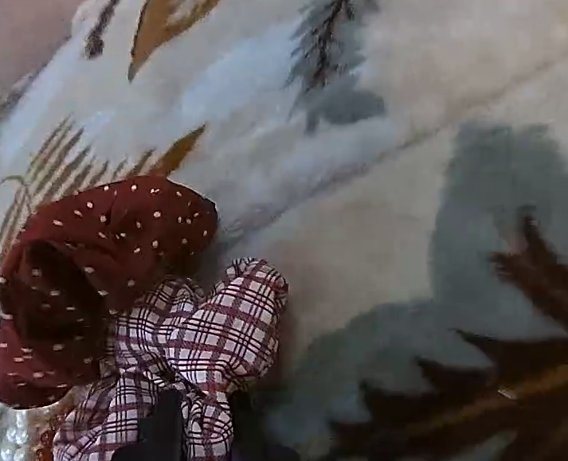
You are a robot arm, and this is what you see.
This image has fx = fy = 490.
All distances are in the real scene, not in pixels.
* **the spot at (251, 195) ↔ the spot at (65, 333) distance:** 72 millimetres
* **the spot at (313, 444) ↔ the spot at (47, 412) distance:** 112 millimetres
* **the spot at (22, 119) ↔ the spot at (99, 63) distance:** 101 millimetres
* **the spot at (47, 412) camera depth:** 163 millimetres
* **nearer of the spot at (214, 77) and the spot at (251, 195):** The spot at (251, 195)
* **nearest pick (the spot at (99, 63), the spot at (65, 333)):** The spot at (65, 333)
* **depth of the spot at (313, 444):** 111 millimetres
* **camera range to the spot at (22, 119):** 334 millimetres
